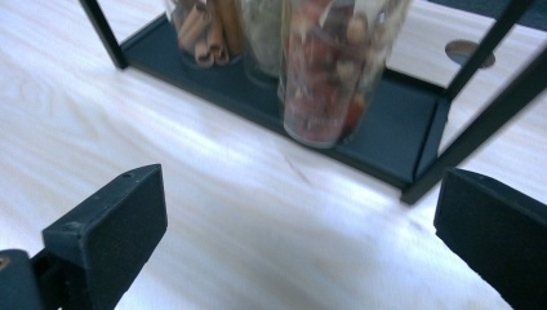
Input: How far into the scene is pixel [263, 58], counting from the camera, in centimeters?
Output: It's roughly 22.5 cm from the lens.
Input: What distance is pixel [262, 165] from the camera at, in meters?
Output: About 0.222 m.
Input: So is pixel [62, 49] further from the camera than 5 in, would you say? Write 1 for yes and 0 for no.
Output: 1
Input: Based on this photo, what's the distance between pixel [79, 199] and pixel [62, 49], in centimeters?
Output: About 19.2 cm apart.
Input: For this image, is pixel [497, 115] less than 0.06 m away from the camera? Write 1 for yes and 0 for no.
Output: 0
